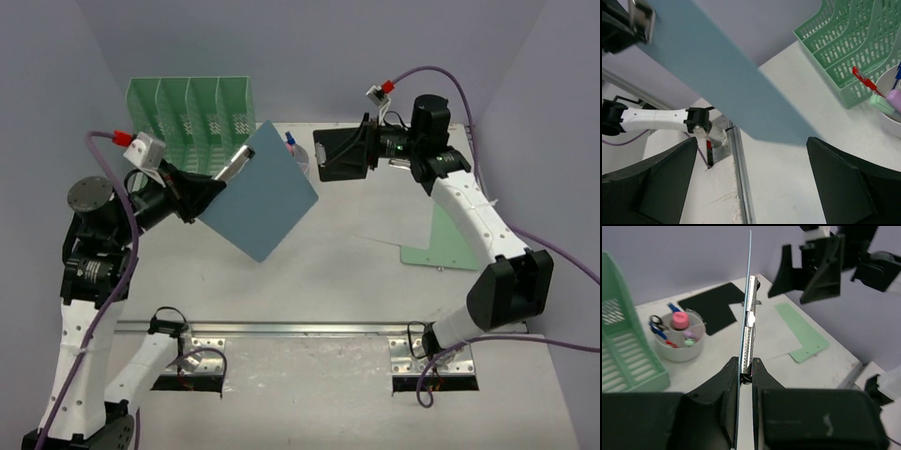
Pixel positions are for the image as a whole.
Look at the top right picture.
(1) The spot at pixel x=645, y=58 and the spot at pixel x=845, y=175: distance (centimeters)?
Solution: Approximately 84.7 cm.
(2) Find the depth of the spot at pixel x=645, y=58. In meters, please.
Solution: Approximately 0.737 m.
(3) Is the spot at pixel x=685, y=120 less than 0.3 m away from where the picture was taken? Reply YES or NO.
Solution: NO.
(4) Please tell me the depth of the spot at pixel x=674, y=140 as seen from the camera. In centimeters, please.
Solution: Approximately 90.2 cm.
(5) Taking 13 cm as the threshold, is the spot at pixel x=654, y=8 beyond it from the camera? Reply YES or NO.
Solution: YES.
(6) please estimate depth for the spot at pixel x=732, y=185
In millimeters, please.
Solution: Approximately 573 mm.
